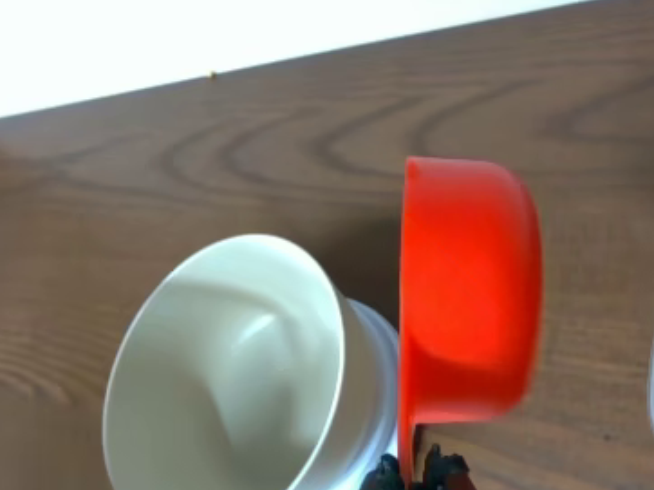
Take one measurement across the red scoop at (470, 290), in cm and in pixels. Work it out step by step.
Physical span ≈ 4.6 cm
Endpoints: (469, 422), (472, 162)
Apparent span = √((472 - 469)² + (422 - 162)²) = 260 px
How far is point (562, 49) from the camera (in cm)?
40.9
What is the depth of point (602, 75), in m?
0.388
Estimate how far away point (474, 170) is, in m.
0.105
